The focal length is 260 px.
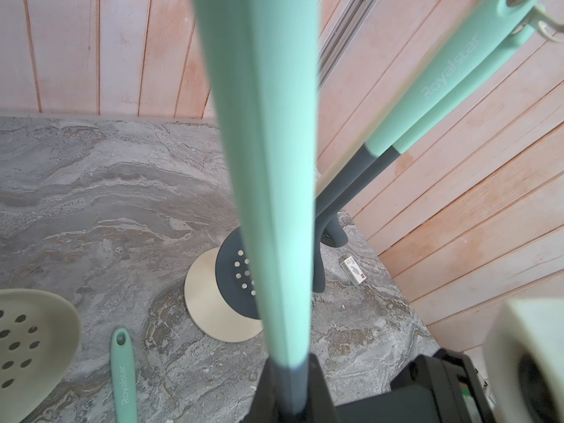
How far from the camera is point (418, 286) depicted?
2.114 feet

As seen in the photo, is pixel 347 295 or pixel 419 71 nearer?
pixel 419 71

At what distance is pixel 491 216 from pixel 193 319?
0.583 m

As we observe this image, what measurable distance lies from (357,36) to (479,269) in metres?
0.572

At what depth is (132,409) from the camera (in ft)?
0.898

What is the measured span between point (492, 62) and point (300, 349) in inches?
7.82

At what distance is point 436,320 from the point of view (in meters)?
0.625

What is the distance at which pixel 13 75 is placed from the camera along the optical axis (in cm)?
38.1

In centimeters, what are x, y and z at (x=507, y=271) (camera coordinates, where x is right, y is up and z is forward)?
(46.3, -11.5, 51.2)

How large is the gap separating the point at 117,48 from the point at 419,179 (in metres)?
0.622

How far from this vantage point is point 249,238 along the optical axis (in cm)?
4.7

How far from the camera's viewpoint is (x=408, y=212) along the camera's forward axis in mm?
634

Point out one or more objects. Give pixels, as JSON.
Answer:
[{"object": "teal handle", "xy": [264, 140]}]

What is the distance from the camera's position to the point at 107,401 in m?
0.274

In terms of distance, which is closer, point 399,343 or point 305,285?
point 305,285

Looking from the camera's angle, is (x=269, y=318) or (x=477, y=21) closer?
(x=269, y=318)

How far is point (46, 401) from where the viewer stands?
0.254 metres

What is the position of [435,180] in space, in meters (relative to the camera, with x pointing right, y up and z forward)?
(0.347, 0.065, 0.581)
